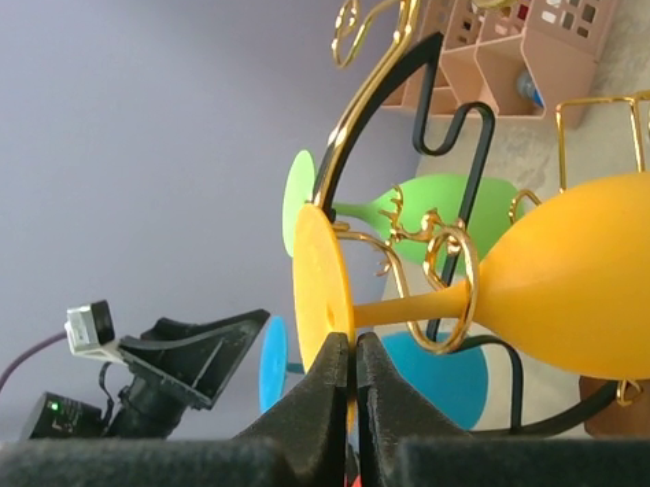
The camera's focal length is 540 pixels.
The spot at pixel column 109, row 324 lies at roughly 52.1 cm from the camera.
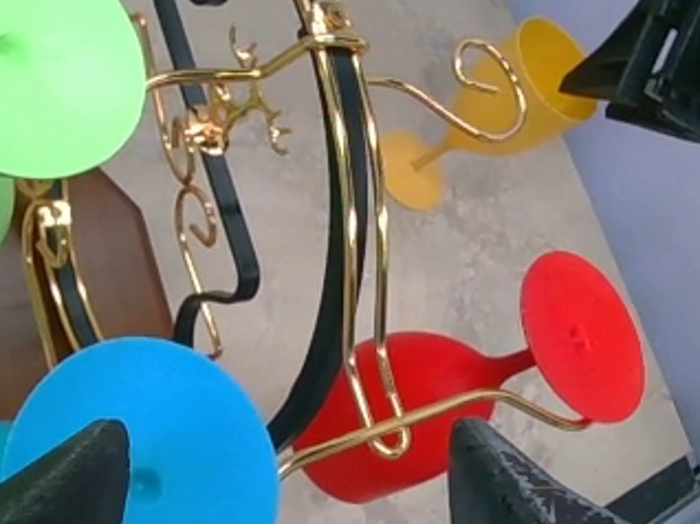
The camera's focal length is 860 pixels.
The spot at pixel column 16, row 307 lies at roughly 46.8 cm from the camera.
